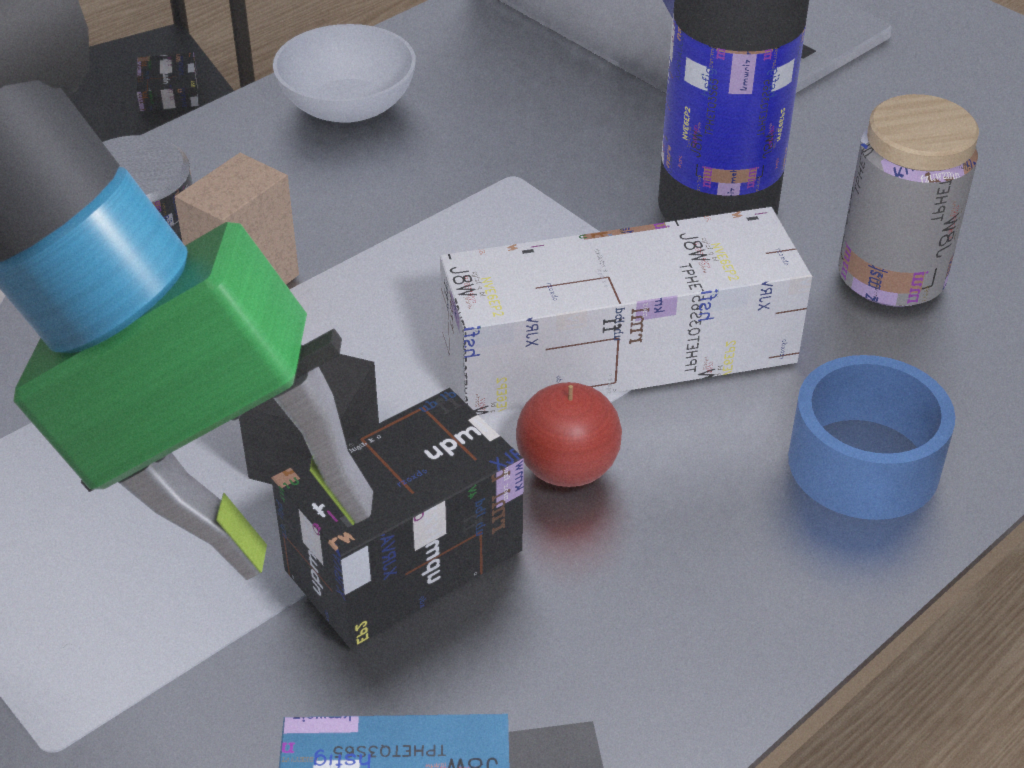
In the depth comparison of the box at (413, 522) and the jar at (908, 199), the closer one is the box.
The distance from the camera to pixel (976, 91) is 128 centimeters.
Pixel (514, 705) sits 85 centimeters from the camera.
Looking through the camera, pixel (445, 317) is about 102 centimeters away.
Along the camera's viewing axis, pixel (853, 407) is 100 centimeters out.
